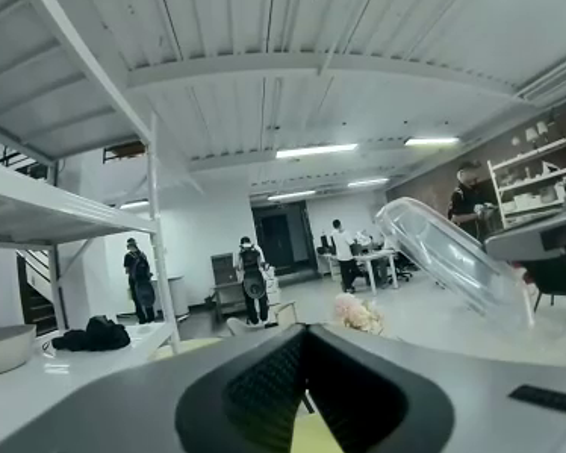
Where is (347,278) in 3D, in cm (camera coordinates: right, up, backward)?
(129.2, -105.3, -446.4)

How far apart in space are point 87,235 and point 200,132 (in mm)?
2354

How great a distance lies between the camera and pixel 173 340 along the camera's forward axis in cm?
88.5

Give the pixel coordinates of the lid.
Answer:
[454, 250]

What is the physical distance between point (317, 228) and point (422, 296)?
2.392m

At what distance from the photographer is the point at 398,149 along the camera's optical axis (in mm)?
3943

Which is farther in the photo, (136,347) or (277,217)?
(277,217)

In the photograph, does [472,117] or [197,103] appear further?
[472,117]

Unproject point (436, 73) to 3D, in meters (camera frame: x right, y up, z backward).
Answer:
(1.685, 1.685, -1.902)

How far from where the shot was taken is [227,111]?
245.9 cm

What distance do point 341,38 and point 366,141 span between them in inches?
98.04

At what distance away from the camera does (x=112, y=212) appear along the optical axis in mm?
600

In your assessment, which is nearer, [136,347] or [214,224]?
[136,347]

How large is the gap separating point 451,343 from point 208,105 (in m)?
3.542

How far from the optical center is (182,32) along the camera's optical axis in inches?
51.69

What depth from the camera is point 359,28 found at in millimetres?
1486

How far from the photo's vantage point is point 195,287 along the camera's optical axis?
170.55 inches

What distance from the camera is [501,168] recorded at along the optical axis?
317.1 cm
